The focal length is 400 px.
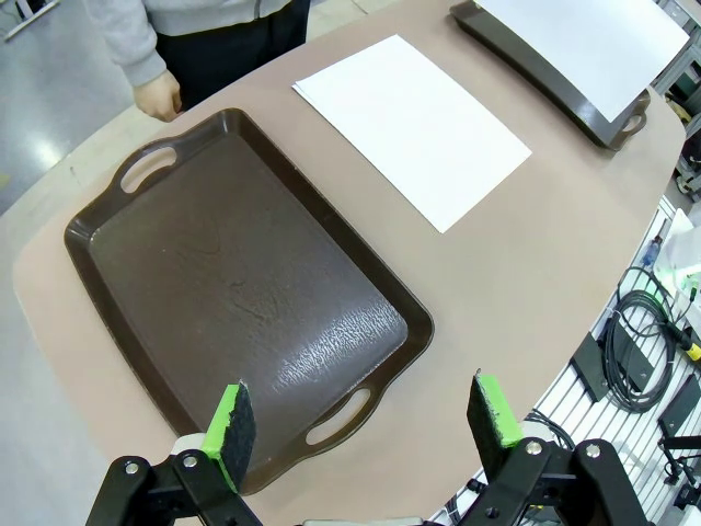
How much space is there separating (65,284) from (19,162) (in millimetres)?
1546

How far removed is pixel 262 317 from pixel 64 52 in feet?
7.263

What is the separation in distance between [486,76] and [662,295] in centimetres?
57.4

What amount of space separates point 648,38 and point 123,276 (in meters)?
0.764

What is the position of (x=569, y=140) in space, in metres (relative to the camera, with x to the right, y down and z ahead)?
(0.359, -0.207, 0.554)

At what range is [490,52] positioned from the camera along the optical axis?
0.597 meters

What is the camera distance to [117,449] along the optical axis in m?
0.367

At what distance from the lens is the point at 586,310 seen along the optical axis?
1.531ft

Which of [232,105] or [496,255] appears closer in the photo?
[496,255]

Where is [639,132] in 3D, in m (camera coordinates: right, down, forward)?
(0.566, -0.265, 0.591)

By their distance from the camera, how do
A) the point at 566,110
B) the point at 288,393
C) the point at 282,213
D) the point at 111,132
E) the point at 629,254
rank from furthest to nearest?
the point at 111,132, the point at 566,110, the point at 629,254, the point at 282,213, the point at 288,393

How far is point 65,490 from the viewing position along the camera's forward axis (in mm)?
997

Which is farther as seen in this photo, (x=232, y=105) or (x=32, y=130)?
(x=32, y=130)

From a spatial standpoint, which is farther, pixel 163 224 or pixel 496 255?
pixel 496 255

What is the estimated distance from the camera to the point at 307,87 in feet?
1.741

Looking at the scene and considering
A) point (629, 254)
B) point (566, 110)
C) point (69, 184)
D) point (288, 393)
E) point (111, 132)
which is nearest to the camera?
point (288, 393)

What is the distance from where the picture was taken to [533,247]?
48.7cm

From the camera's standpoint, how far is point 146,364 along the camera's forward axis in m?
0.389

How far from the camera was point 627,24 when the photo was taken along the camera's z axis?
375 mm

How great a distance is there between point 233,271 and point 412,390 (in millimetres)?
240

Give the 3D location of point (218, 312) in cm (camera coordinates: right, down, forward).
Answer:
(-14.4, 5.0, 42.0)

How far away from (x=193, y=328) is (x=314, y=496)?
0.227m

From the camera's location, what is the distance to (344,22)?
1.840 m
